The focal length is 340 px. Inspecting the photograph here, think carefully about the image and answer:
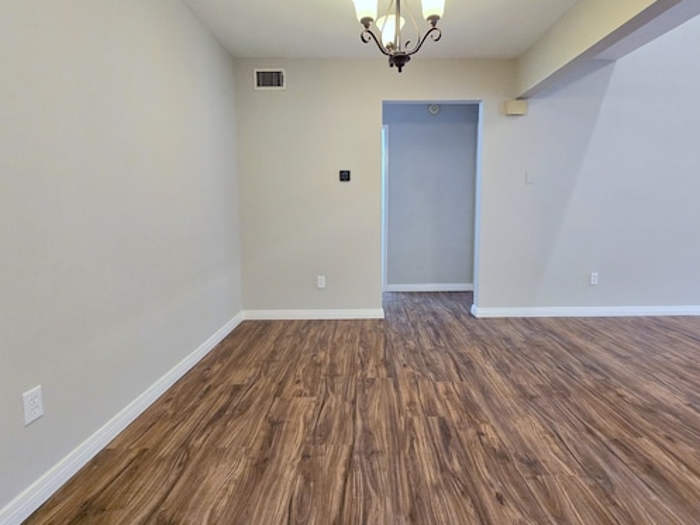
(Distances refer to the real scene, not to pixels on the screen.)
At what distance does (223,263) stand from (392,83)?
2408 millimetres

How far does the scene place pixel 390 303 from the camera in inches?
166

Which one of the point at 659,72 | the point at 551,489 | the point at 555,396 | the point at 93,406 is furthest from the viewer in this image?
the point at 659,72

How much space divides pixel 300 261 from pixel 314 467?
225 centimetres

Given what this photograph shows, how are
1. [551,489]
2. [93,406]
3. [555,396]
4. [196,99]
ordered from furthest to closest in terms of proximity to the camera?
[196,99], [555,396], [93,406], [551,489]

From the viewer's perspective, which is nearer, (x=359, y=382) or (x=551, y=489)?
(x=551, y=489)

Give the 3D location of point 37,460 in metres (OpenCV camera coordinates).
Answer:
(-1.21, 0.76, 1.48)

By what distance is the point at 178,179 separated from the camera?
93.8 inches

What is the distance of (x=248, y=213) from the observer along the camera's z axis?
3.56 m

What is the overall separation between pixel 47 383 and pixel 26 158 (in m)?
0.89

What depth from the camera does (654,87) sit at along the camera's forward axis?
10.2ft

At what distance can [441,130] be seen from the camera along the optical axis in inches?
171

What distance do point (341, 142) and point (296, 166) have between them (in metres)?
0.52

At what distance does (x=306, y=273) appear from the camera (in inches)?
144

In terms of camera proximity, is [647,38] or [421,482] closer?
[421,482]

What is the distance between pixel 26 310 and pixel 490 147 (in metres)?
3.62

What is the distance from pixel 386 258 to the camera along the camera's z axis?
15.4ft

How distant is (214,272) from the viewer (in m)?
3.03

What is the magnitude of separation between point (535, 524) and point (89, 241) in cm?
220

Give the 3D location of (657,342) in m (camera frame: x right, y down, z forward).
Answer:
(2.66, 0.68, 2.84)

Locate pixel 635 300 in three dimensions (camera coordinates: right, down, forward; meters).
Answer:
(3.06, 0.39, 3.49)

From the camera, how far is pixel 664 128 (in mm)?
3186

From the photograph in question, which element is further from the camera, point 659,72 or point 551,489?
point 659,72
